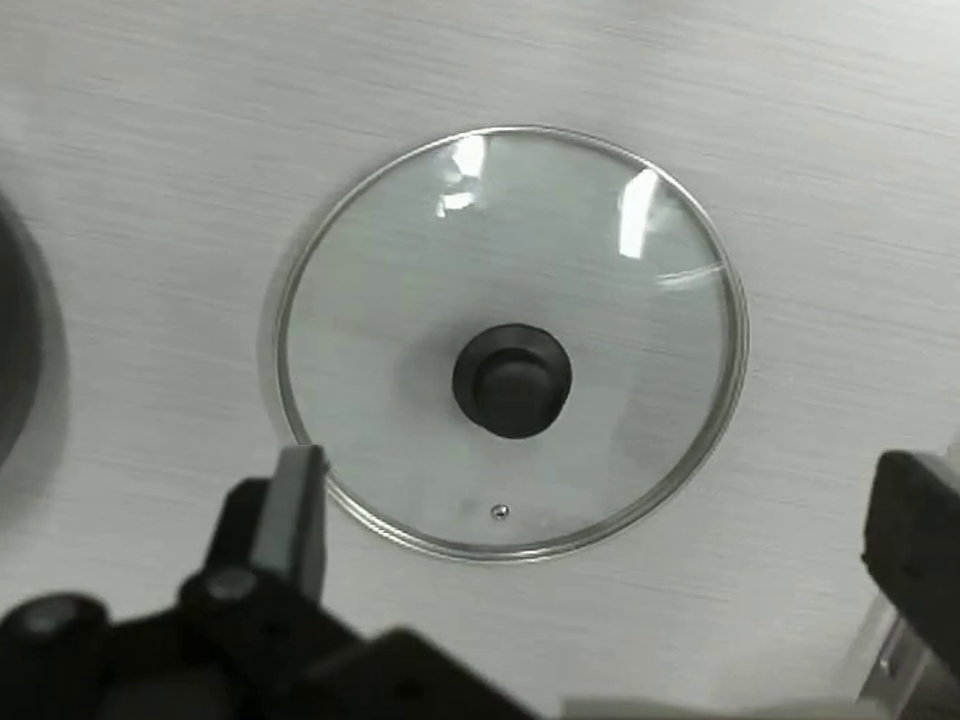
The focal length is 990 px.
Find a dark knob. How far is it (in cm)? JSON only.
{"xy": [509, 370], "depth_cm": 48.3}
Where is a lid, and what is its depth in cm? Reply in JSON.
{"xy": [515, 312], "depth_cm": 52.7}
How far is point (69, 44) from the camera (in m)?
0.475
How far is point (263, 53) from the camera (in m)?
0.477
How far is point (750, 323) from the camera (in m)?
0.530
